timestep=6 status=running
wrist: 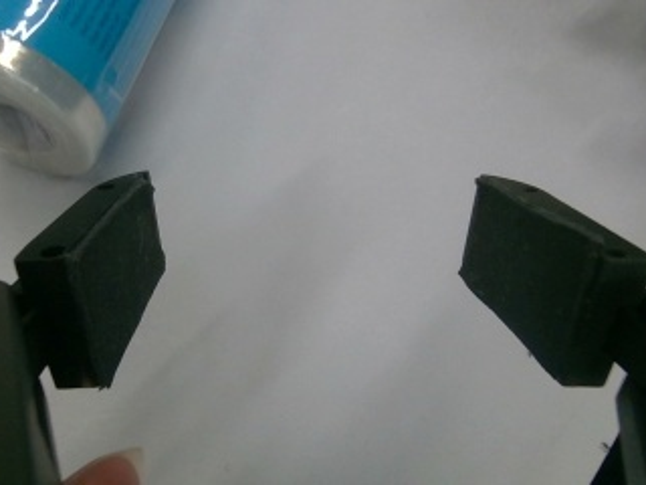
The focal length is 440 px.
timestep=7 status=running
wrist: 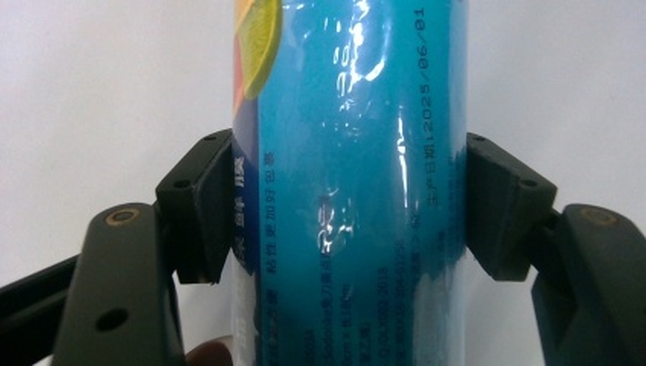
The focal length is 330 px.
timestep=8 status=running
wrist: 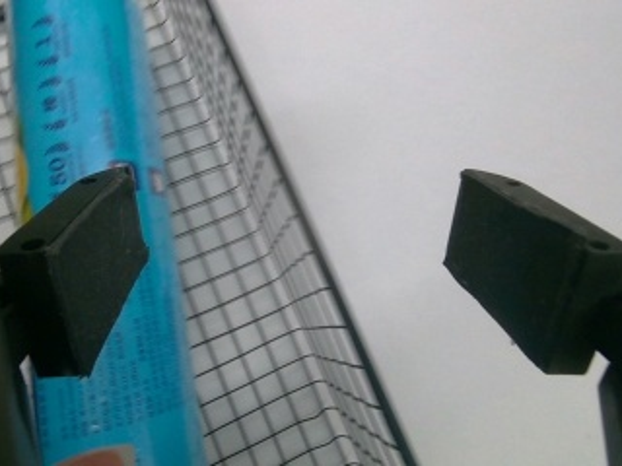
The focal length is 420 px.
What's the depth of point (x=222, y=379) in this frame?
19.0 cm
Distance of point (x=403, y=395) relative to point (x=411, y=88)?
16.8 cm
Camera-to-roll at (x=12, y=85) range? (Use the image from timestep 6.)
12.2 cm
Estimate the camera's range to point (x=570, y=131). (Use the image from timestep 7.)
12.5 cm
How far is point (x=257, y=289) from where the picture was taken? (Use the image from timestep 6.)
16.6 cm
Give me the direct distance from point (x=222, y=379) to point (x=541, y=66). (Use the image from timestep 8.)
26.4 cm
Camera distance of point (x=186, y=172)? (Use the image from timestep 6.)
17.7 cm
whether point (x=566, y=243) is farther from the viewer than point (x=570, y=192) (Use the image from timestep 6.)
No
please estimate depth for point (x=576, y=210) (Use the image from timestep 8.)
25.5 cm
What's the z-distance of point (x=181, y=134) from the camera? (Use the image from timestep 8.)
21.3 cm
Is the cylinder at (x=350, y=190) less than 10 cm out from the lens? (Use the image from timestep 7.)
Yes
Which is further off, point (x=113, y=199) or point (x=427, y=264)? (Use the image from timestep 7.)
Point (x=113, y=199)
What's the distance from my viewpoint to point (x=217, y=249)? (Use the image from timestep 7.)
8.6 cm
